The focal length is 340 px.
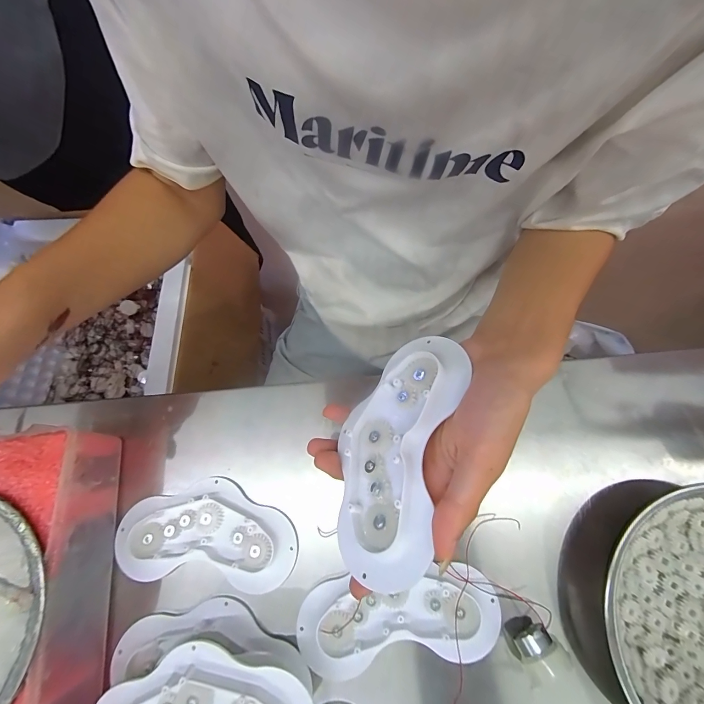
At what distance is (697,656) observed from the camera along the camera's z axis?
0.761ft

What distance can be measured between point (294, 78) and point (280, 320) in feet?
2.937

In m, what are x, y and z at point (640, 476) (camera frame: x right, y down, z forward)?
(0.240, 0.103, 0.279)

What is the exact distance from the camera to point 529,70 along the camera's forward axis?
179mm

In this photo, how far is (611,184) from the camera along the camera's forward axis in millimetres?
241

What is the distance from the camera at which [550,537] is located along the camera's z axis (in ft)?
0.970

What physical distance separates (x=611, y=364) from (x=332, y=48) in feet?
1.140

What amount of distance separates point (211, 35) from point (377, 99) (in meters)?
0.106

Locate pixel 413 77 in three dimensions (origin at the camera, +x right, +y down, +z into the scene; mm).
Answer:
(35, -154, 188)

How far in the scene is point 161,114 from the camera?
253 millimetres

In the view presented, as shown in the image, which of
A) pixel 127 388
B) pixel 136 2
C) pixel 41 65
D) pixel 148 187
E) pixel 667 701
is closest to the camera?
pixel 136 2

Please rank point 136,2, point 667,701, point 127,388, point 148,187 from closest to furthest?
point 136,2, point 667,701, point 148,187, point 127,388

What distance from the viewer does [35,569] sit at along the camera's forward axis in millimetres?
225

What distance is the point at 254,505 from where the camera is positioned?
292mm

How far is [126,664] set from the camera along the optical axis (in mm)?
251

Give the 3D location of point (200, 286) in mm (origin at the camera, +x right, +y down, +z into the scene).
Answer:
(-267, -115, 592)

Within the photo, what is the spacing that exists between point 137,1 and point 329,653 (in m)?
0.435

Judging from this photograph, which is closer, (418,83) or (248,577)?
(418,83)

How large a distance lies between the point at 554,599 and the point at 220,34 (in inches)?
18.79

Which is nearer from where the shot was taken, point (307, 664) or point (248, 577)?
point (307, 664)

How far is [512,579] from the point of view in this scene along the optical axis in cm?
29.3

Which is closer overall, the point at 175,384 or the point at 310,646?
the point at 310,646

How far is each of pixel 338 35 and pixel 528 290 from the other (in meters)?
0.210
